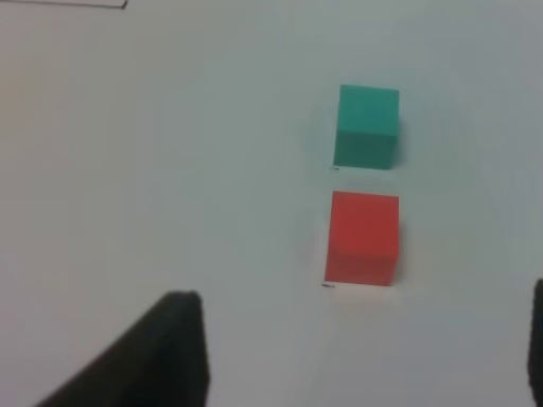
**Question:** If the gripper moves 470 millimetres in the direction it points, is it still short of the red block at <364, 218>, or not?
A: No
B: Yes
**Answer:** A

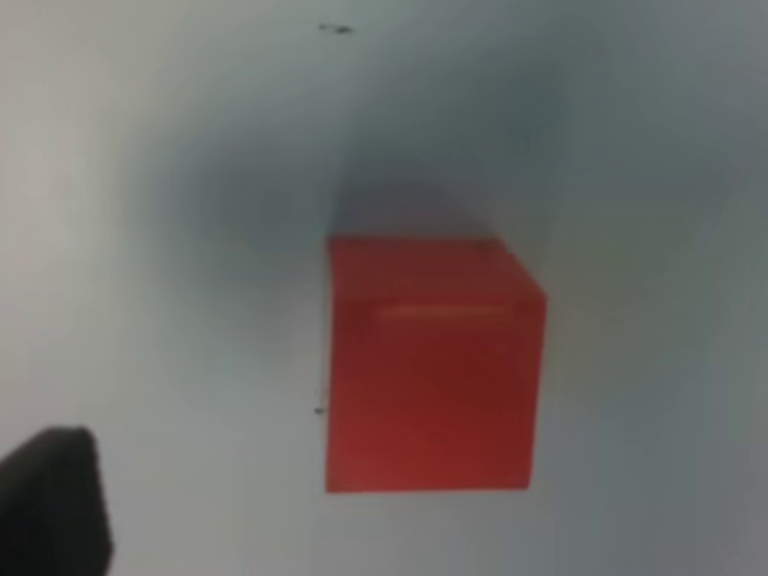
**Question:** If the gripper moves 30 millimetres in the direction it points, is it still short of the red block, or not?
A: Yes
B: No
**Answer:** A

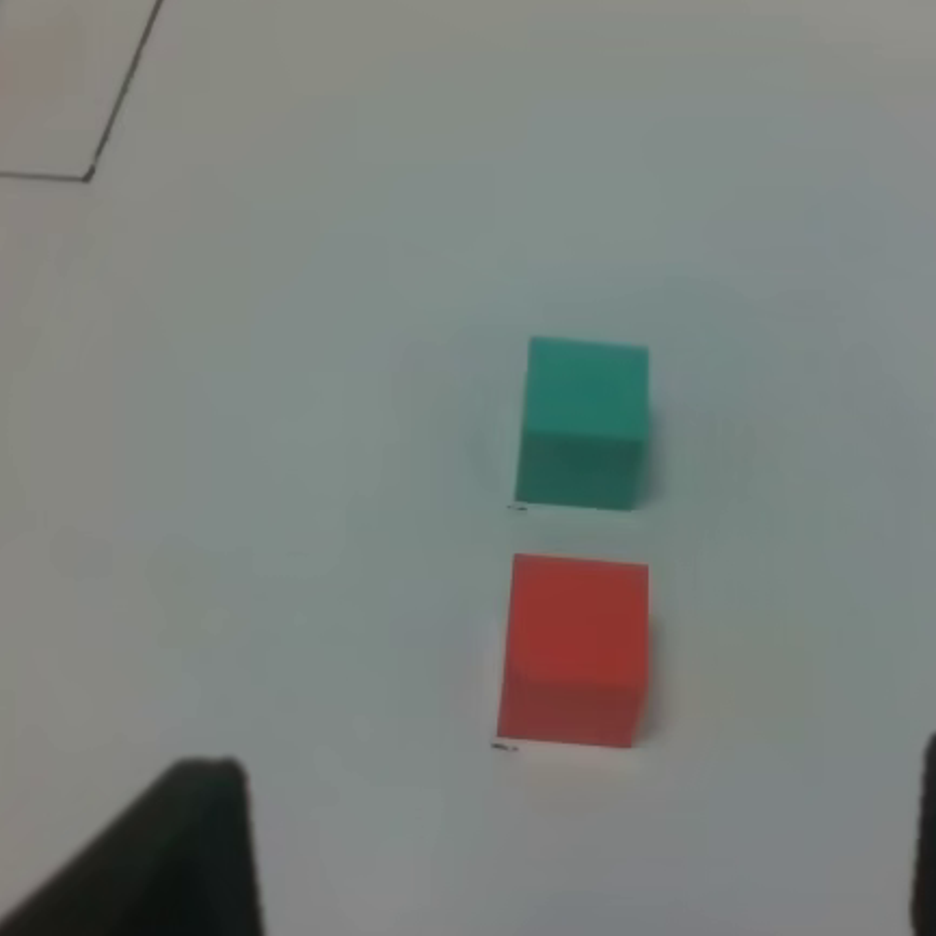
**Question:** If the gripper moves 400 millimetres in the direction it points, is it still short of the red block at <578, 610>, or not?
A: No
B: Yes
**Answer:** A

